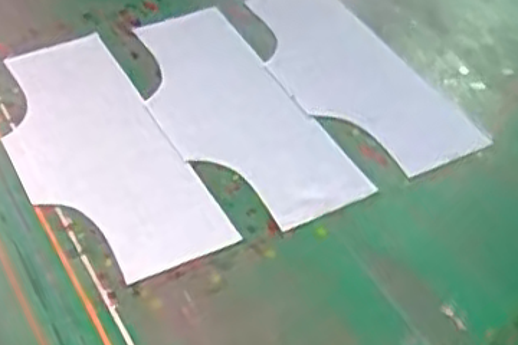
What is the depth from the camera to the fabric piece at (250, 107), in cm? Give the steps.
Edges: (147, 24), (319, 217)
Real size parallel to the image plane ~ 27.1 cm
Size in the image = sqrt((319 - 147)**2 + (217 - 24)**2) = 259 px
Focal length ~ 830 px
Distance = focal length * real size / size in the image = 830 * 27.1 / 259 = 86.8 cm
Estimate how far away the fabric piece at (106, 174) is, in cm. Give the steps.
Edges: (19, 56), (171, 269)
Real size parallel to the image plane ~ 25.8 cm
Size in the image = sqrt((171 - 19)**2 + (269 - 56)**2) = 262 px
Distance = focal length * real size / size in the image = 830 * 25.8 / 262 = 81.7 cm
